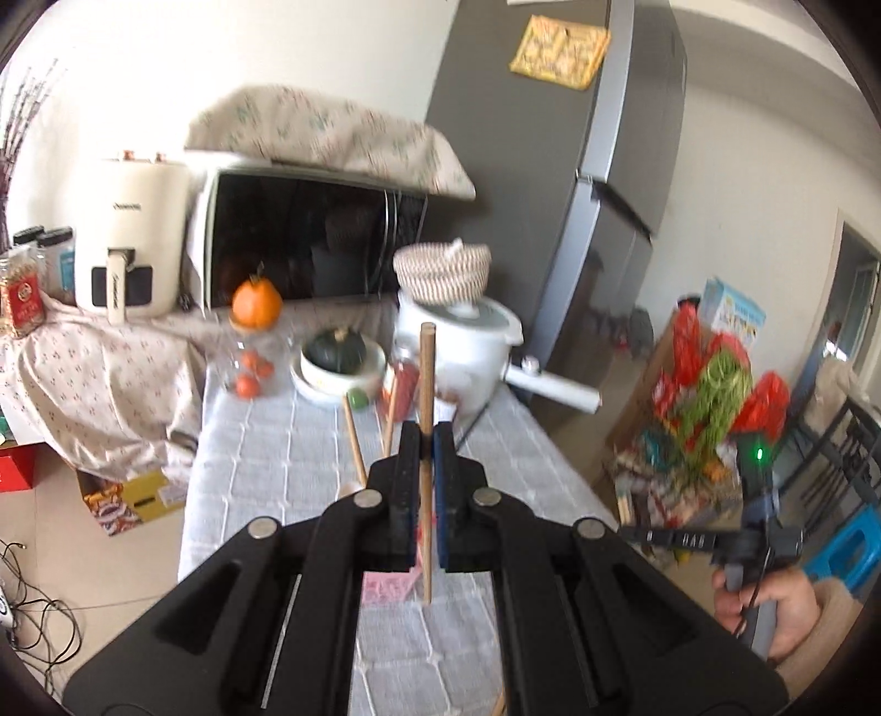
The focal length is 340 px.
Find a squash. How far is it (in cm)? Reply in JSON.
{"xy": [337, 349], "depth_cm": 54.0}
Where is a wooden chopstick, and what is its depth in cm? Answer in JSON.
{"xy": [423, 386], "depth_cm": 13.1}
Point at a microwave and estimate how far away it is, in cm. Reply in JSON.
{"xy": [325, 234], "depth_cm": 58.5}
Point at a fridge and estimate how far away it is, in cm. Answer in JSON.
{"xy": [570, 172], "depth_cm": 61.4}
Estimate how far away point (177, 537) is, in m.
0.476
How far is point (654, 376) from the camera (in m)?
1.005
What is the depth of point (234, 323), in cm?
46.4
